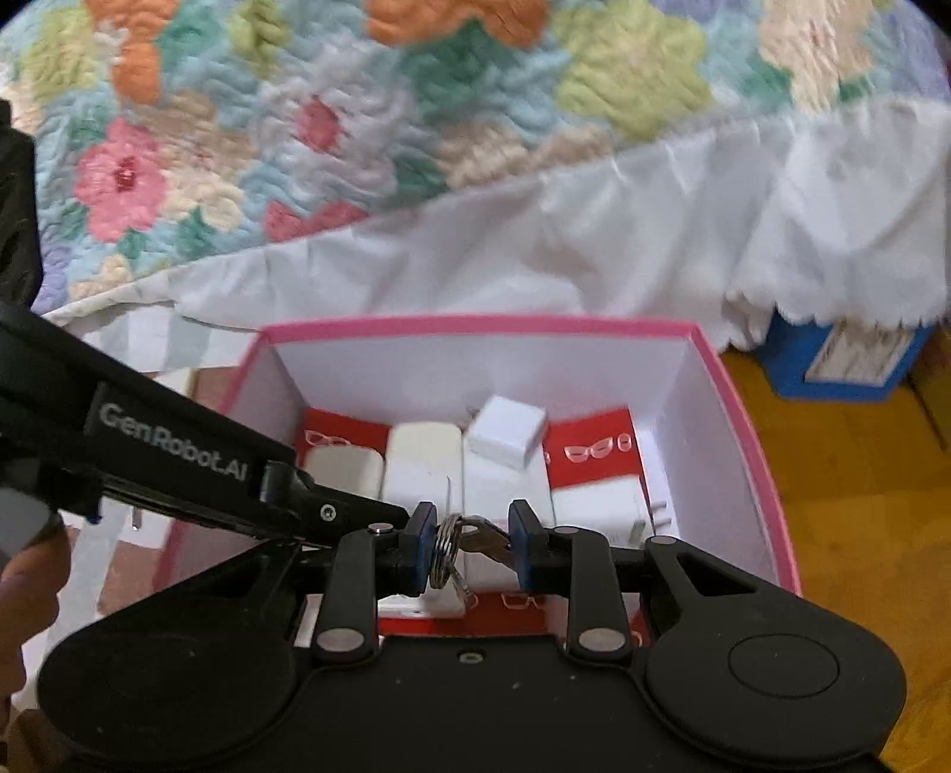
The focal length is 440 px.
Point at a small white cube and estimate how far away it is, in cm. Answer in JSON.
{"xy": [507, 433], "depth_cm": 28.0}
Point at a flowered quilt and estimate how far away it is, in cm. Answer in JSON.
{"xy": [357, 119], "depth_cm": 24.5}
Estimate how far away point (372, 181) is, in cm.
29.3
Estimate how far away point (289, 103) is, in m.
0.239
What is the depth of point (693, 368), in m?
0.259
